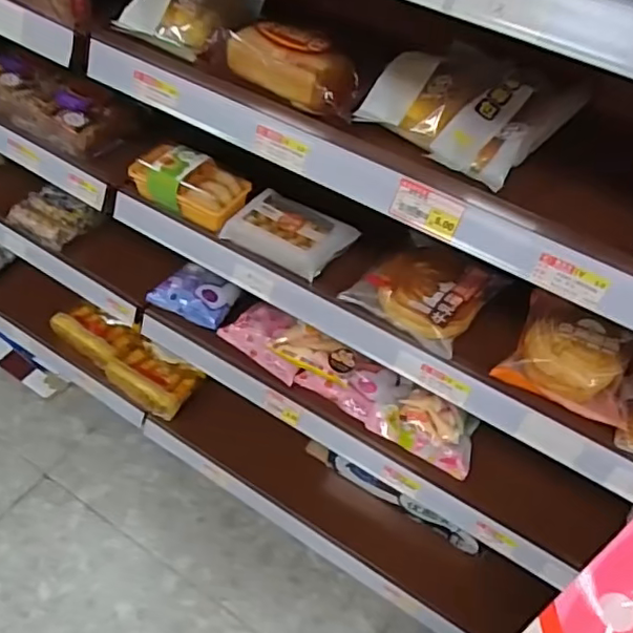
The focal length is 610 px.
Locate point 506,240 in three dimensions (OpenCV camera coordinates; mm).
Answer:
(177, -70, 566)

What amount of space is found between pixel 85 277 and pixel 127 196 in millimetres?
317

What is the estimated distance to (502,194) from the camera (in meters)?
0.57

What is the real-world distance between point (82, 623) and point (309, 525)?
48.1 cm

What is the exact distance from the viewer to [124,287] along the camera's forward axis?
112.0 cm

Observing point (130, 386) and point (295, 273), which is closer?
point (295, 273)

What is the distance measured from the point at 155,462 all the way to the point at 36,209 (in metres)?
0.62

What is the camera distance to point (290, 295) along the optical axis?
2.628ft

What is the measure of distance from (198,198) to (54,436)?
865 mm

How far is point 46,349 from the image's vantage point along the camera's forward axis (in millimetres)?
1431

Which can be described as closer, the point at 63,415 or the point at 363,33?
the point at 363,33

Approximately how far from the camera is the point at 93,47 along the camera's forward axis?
2.289 ft

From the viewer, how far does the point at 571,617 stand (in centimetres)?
15.6

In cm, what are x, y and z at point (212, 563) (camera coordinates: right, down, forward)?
(-22.3, 53.1, 130.5)

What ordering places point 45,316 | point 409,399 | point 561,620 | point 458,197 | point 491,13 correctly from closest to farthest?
point 561,620, point 491,13, point 458,197, point 409,399, point 45,316

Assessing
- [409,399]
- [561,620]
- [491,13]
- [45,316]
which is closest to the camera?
[561,620]

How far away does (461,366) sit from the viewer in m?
0.72

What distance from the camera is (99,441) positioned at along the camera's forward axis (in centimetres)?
140.8

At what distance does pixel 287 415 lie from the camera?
3.298 ft

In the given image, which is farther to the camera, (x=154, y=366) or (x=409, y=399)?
(x=154, y=366)

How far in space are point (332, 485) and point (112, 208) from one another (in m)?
0.71

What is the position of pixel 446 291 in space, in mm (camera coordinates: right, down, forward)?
(161, -31, 753)

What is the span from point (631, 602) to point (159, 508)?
132.6cm
